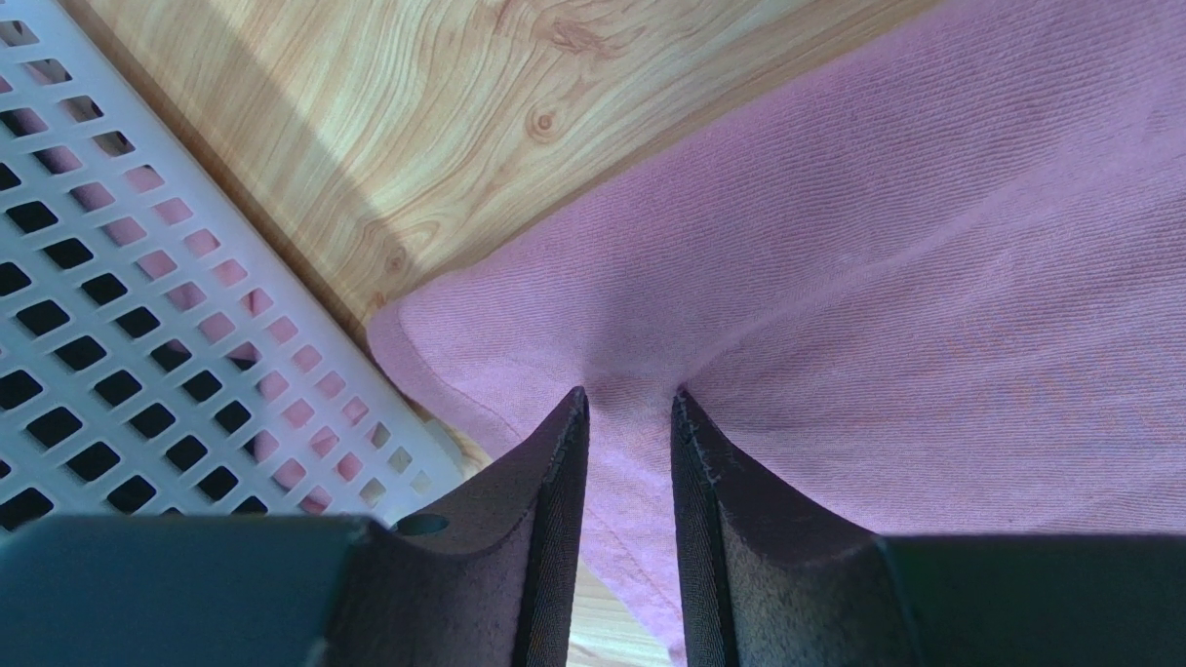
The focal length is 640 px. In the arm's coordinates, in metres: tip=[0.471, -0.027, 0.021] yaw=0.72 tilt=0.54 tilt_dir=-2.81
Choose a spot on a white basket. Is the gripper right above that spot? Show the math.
White basket: pixel (183, 371)
Going straight down, the gripper lands at: (629, 402)
Error right in the image ≈ -0.101 m
Error up in the image ≈ 0.000 m
Image right, in the arm's axes = (cos(yaw), sin(yaw)) = (cos(0.72), sin(0.72)) = (0.752, 0.659)
Image up, in the arm's axes = (-sin(yaw), cos(yaw)) = (-0.659, 0.752)
Move = error right × image right + error up × image up = -0.101 × (0.752, 0.659) + 0.000 × (-0.659, 0.752) = (-0.076, -0.067) m
Goal = tip + move = (0.471, -0.027) + (-0.076, -0.067) = (0.395, -0.094) m
Length of the move = √((-0.076)² + (-0.067)²) = 0.101 m
Lined up (within 0.02 m)? 0.101 ≥ 0.02, so no
